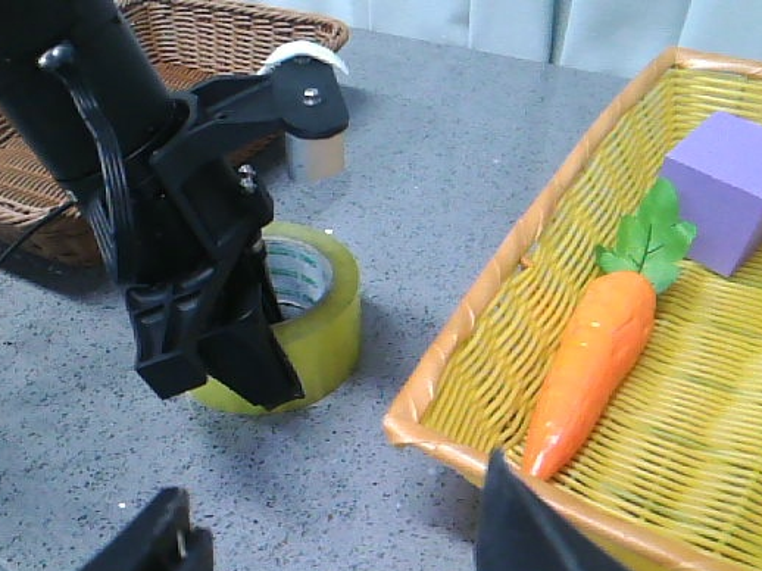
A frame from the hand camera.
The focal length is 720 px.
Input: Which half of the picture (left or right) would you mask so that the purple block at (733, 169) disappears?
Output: right
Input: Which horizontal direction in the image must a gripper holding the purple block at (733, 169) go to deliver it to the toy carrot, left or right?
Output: left
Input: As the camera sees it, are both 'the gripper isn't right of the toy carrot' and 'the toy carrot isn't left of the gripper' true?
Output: yes
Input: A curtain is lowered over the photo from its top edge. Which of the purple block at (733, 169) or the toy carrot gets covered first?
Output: the purple block
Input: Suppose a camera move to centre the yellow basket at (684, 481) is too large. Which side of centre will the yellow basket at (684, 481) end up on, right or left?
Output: left
